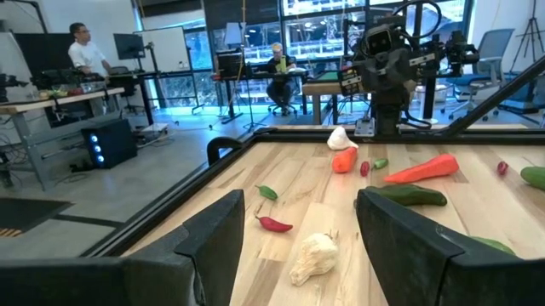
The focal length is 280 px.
Give your best guess for how wide the whitish garlic bulb @ [318, 254] is.
[1] 3.3cm
[2] 5.3cm
[3] 1.3cm
[4] 2.1cm
2
Which is farther out, the whitish garlic bulb @ [318, 254] or the carrot @ [441, 166]?
[1] the whitish garlic bulb
[2] the carrot
2
Report the point-to-point distance between the carrot @ [441, 166] and the whitish garlic bulb @ [318, 254].
[1] 33.2cm
[2] 18.0cm
1
